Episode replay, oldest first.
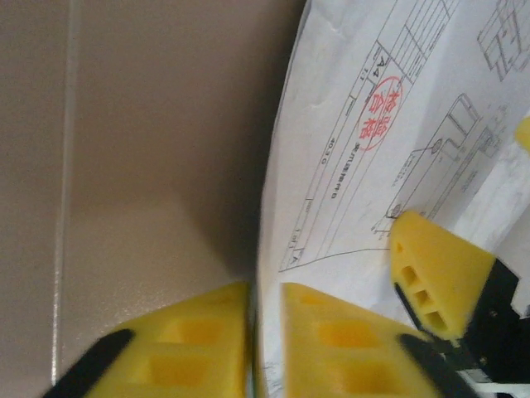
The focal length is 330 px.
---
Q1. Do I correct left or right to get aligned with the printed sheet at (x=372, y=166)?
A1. I'm going with right.

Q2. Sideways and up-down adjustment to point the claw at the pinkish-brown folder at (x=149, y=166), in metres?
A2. The offset is 0.024m to the left and 0.045m up.

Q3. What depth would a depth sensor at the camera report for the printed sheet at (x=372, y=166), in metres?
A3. The depth is 0.123m.

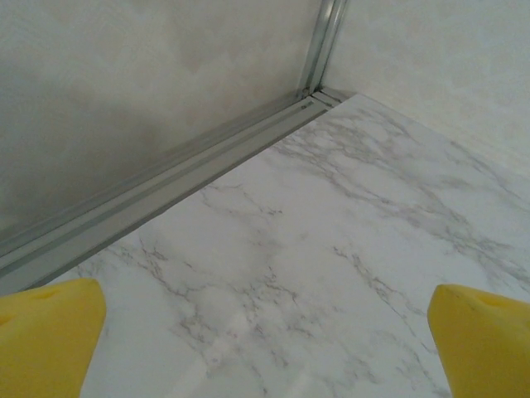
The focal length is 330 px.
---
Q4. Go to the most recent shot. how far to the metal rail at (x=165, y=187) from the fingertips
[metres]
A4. 0.267m in a straight line.

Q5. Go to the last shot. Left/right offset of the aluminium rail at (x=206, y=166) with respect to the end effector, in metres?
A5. I'd say 0.072m to the left.

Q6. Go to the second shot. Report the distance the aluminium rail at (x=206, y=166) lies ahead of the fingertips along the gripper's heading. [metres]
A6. About 0.273m along the axis.

